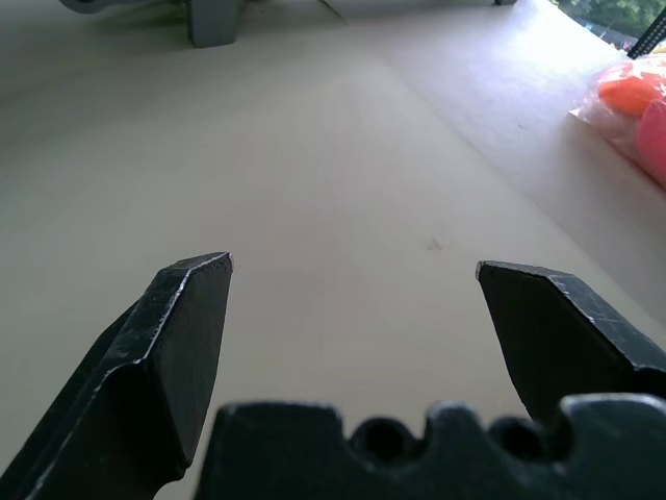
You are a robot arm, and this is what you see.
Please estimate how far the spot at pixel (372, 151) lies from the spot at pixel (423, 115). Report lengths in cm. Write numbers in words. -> Eight centimetres.
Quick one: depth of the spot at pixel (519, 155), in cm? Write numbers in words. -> Thirty-six centimetres.
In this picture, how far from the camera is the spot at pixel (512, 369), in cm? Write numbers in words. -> Nine centimetres.
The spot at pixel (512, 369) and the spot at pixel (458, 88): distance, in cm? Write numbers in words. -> Thirty-eight centimetres.
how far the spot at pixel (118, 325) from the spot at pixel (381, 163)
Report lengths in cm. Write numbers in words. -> Twenty-seven centimetres.
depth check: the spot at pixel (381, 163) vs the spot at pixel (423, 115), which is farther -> The spot at pixel (423, 115).
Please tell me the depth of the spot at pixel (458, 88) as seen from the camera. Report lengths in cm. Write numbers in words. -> Forty-one centimetres.
